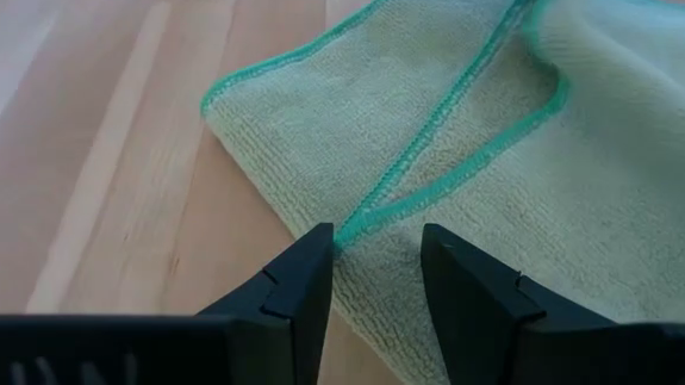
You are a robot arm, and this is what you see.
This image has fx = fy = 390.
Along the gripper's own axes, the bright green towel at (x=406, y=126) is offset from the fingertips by 14mm to the right, 21mm up and 54mm forward.
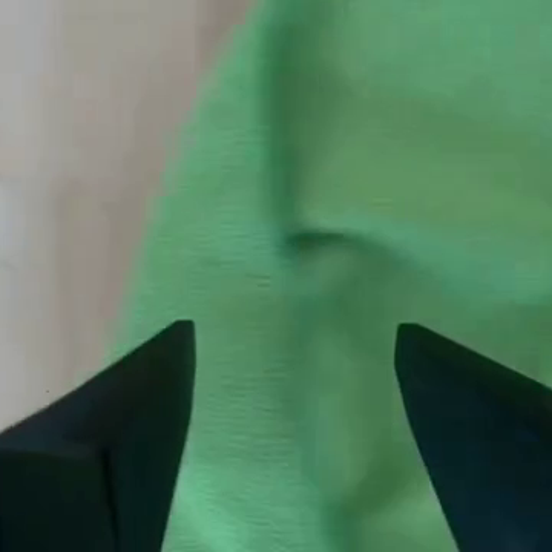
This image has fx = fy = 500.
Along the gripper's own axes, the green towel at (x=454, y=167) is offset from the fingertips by 41mm to the right, 37mm up and 31mm forward.
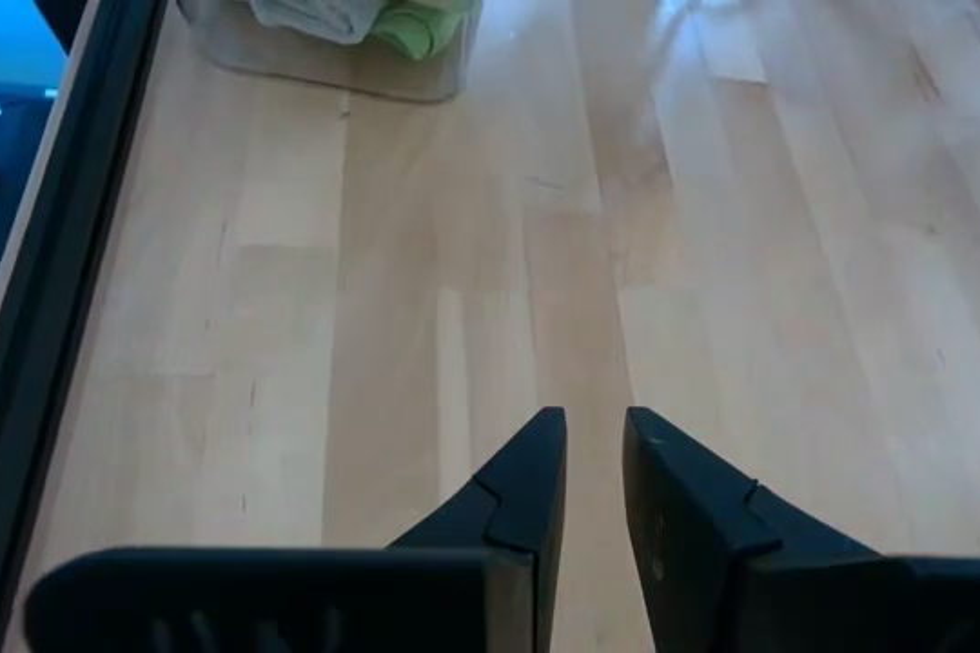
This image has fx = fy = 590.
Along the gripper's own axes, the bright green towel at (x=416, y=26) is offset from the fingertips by 81mm to the left, 104mm up and 262mm forward.
